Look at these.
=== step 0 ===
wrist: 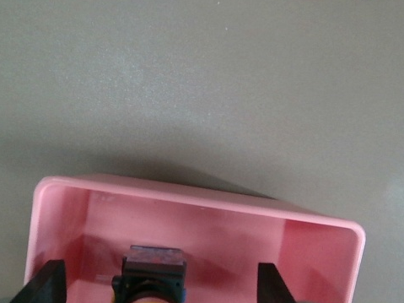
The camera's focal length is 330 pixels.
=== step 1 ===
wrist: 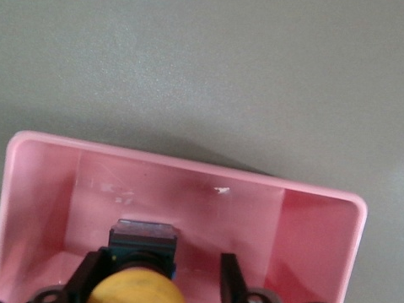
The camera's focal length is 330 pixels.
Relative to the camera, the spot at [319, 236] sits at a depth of 6.3 inches.
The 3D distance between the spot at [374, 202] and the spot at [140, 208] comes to 5.8 inches.
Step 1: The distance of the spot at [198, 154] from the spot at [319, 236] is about 3.2 inches.
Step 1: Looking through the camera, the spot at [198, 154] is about 7.8 inches away.
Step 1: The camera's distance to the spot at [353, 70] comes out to 7.9 inches.
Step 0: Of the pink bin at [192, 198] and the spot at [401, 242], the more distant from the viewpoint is the spot at [401, 242].
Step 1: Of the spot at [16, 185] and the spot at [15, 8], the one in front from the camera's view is the spot at [16, 185].
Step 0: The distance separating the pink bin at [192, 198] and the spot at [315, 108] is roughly 4.6 inches.
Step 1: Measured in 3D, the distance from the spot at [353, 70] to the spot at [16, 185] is 7.6 inches.
